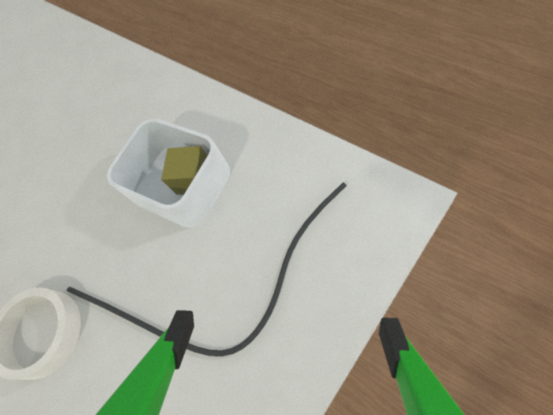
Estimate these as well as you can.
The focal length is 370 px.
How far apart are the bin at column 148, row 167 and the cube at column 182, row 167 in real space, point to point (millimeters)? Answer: about 83 mm
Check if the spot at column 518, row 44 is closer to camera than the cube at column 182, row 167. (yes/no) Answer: no
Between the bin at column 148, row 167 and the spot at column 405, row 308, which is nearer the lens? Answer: the bin at column 148, row 167
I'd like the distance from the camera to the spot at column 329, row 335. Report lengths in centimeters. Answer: about 36.0 cm
